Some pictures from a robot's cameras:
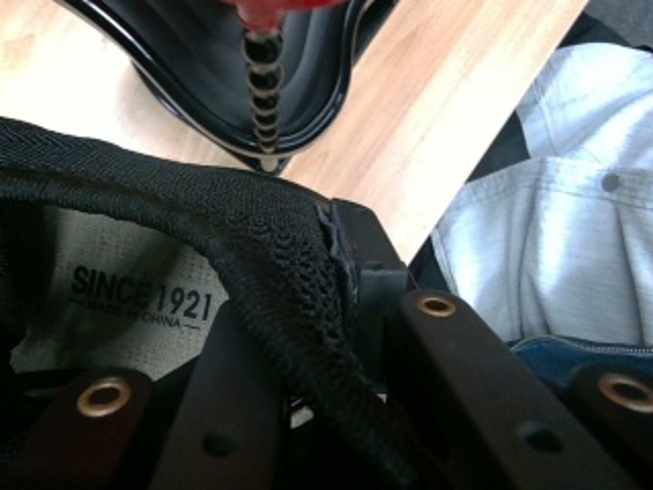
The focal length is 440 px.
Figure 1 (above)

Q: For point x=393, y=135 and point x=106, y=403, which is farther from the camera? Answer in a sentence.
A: Ranking point x=393, y=135 and point x=106, y=403 by depth, the farther comes out as point x=393, y=135.
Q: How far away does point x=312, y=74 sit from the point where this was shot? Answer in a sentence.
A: From the lens, point x=312, y=74 is about 317 mm away.
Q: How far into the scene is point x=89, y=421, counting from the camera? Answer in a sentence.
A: The distance between the camera and point x=89, y=421 comes out to 56 mm.
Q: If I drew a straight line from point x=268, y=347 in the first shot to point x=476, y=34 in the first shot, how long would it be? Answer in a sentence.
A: Point x=476, y=34 in the first shot lies at a distance from point x=268, y=347 in the first shot of about 456 mm.
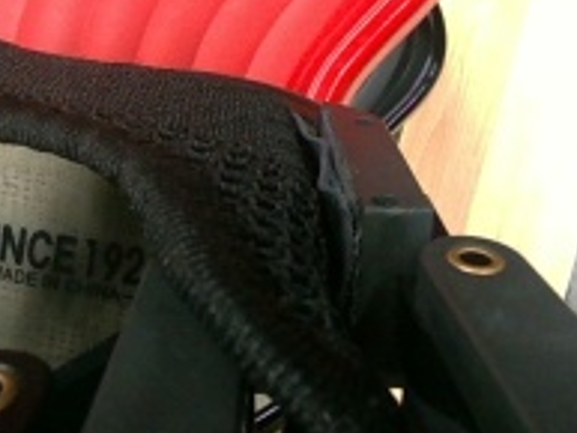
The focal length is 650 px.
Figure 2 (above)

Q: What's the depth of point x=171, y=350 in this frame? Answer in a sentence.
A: The z-distance from the camera to point x=171, y=350 is 68 mm.
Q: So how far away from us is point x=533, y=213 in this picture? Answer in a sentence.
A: From where the picture was taken, point x=533, y=213 is about 508 mm away.
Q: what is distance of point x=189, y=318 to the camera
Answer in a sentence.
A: Along the camera's viewing axis, point x=189, y=318 is 74 mm out.
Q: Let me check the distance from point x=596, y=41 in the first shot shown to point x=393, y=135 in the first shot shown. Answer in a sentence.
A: The distance of point x=596, y=41 in the first shot shown from point x=393, y=135 in the first shot shown is about 302 mm.
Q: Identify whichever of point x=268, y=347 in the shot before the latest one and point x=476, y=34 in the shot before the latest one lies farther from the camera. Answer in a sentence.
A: Of point x=268, y=347 in the shot before the latest one and point x=476, y=34 in the shot before the latest one, the camera is farther from point x=476, y=34 in the shot before the latest one.
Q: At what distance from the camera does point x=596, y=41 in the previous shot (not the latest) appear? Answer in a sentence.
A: From where the picture was taken, point x=596, y=41 in the previous shot (not the latest) is about 539 mm away.
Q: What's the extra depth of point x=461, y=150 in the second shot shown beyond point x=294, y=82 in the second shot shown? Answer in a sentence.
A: Point x=461, y=150 in the second shot shown sits deeper in the scene than point x=294, y=82 in the second shot shown, by 299 mm.
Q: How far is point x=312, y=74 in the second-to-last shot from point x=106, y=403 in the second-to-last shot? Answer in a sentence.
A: Going straight from point x=312, y=74 in the second-to-last shot to point x=106, y=403 in the second-to-last shot covers 294 mm.
